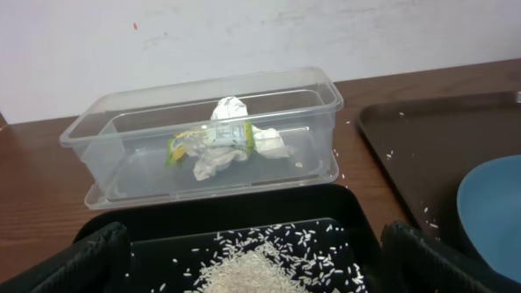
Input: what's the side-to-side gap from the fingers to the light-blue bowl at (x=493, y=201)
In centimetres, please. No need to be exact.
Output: Right 23 cm
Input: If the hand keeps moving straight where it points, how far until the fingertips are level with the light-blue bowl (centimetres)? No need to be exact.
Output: Approx. 15 cm
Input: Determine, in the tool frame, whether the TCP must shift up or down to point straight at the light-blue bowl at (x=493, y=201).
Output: Down
